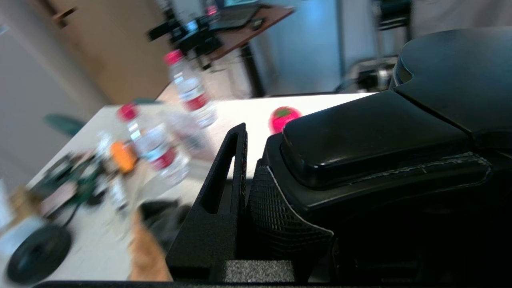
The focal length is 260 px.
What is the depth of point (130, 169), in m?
0.666
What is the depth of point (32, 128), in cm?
172.7
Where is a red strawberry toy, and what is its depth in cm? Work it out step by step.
Pixel: (285, 113)
Endpoints: (269, 127), (293, 108)
Span in pixels = sqrt((293 - 269)**2 + (127 - 108)**2) = 31 px
Real span ~ 6.9 cm
Distance = focal length * real span / span in pixels = 260 * 6.9 / 31 = 57.9 cm
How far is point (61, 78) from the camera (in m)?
1.916
